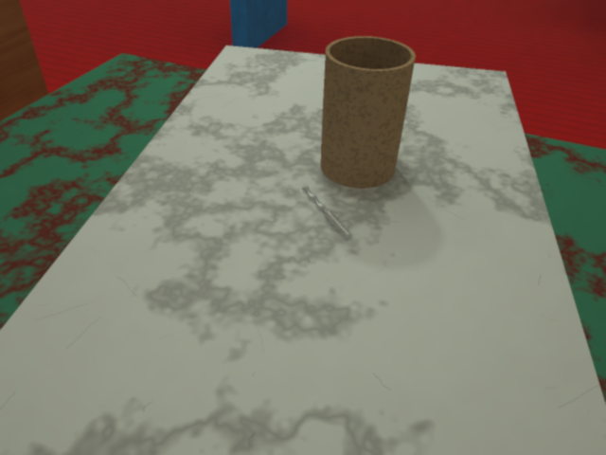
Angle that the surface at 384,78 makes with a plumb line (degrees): 0
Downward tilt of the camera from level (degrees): 40
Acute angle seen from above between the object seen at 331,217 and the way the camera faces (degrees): 29
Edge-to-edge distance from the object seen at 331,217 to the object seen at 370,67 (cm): 2.5
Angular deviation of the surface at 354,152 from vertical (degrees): 1
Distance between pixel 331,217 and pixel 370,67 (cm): 13.8
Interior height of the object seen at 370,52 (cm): 10.3
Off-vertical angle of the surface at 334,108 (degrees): 0
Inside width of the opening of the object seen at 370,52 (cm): 6.3
